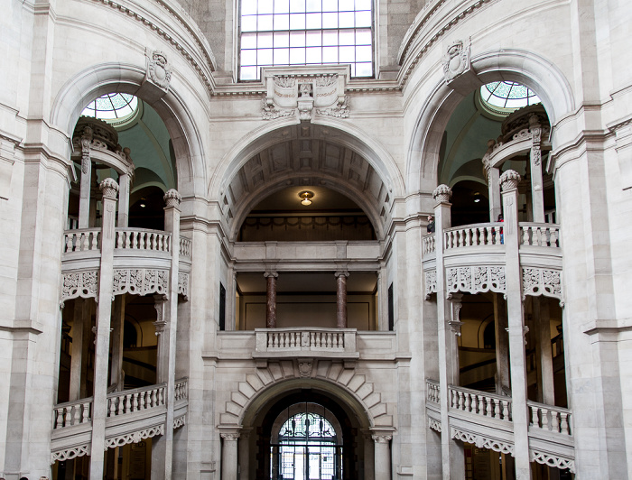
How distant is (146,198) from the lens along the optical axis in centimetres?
2641

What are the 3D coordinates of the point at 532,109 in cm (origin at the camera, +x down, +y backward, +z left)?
(-298, -1664, -493)

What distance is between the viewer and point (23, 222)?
14062 mm

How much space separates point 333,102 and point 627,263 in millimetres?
10103

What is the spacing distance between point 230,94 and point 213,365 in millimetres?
7690

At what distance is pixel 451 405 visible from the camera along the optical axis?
16656 mm

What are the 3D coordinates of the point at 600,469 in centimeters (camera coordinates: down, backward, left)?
(405, -1285, -502)

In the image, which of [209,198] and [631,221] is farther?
[209,198]

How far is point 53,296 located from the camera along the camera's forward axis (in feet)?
47.3

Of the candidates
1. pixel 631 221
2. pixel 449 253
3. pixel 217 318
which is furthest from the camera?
pixel 217 318

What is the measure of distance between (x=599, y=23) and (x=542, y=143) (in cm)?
315

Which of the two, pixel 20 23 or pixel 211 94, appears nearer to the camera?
pixel 20 23

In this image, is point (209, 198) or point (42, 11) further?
point (209, 198)

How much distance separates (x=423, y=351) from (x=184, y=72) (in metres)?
9.43

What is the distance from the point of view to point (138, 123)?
72.4 ft

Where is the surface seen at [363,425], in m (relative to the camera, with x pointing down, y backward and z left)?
(5.38, -21.16, -1.37)

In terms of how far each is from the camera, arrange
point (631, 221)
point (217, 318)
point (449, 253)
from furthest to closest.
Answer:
point (217, 318), point (449, 253), point (631, 221)

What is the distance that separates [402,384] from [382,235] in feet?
20.0

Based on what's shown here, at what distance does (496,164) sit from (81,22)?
999cm

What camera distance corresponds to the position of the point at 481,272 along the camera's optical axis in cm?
1627

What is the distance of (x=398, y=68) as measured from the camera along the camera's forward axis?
829 inches

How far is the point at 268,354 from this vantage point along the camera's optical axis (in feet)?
64.2

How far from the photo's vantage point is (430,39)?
18359mm
